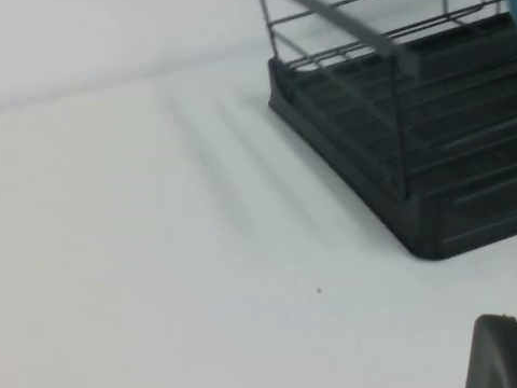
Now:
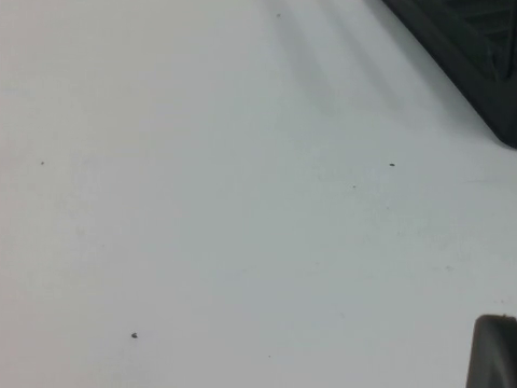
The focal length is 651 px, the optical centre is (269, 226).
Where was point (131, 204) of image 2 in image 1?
[78, 366]
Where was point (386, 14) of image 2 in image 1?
[298, 142]
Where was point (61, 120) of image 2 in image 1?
[4, 286]
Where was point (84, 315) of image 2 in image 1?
out of view
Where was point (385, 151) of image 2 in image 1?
[310, 277]
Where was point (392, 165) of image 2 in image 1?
[319, 290]
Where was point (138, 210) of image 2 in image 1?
[85, 372]
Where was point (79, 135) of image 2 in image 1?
[21, 300]
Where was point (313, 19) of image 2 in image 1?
[233, 154]
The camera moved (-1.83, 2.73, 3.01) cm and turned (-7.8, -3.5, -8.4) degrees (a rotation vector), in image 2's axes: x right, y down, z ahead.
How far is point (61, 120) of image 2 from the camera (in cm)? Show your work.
Match in image 1: (4, 286)
Lens distortion: small
Without the rotation = (4, 286) rotated by (7.8, 3.5, 8.4) degrees = (50, 162)
Disparity in y = 162 - 120 = 42 px
Pixels from centre = 162 - 226 = -64 px
Depth = (focal length × move down - pixels from centre × move ahead) / disparity = (651 × 2.73 - (-64) × 3.01) / 42 = (1777.23 - (-192.64)) / 42 = 1969.87 / 42 = 46.9 cm
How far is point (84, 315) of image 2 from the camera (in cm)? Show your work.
Match in image 1: out of view, so can't triangulate
Estimated depth ≈ 32.5 cm
